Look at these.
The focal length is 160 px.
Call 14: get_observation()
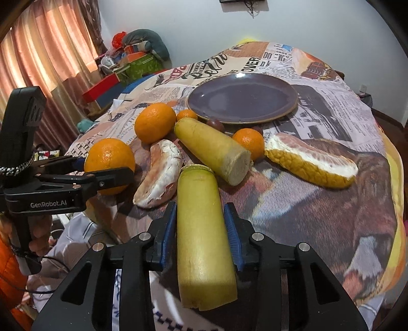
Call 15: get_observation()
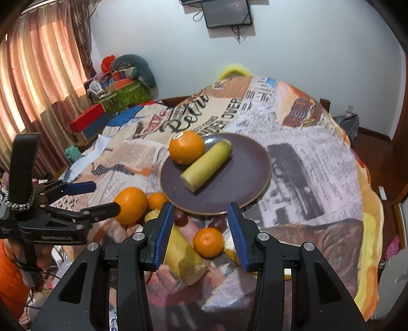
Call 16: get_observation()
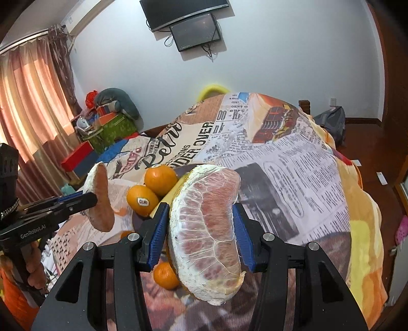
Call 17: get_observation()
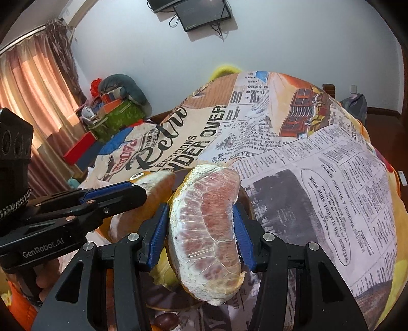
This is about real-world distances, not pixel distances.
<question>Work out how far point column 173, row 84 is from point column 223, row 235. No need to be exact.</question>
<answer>156 cm</answer>
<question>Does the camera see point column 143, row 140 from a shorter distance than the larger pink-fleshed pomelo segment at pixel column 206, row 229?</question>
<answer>no</answer>
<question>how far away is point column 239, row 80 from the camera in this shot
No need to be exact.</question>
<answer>47 cm</answer>
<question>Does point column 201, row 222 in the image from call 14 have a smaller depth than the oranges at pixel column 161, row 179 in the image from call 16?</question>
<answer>yes</answer>
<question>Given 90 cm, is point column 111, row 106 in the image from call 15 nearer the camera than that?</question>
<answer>no</answer>
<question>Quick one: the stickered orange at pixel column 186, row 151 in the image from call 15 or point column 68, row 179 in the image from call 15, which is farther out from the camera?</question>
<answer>point column 68, row 179 in the image from call 15</answer>
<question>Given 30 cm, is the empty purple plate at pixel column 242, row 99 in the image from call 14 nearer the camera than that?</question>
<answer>yes</answer>
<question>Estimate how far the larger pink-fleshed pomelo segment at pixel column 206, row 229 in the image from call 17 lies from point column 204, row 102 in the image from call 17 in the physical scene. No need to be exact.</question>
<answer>45 cm</answer>
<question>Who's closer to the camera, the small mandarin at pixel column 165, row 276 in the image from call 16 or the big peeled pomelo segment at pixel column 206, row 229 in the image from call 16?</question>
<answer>the big peeled pomelo segment</answer>
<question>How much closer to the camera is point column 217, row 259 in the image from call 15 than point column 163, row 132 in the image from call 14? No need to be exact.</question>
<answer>4 cm</answer>
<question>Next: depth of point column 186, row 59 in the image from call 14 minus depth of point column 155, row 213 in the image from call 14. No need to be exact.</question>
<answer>127 cm</answer>
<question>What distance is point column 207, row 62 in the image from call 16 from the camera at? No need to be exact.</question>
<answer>120 cm</answer>
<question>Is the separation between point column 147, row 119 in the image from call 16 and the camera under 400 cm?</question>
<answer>yes</answer>
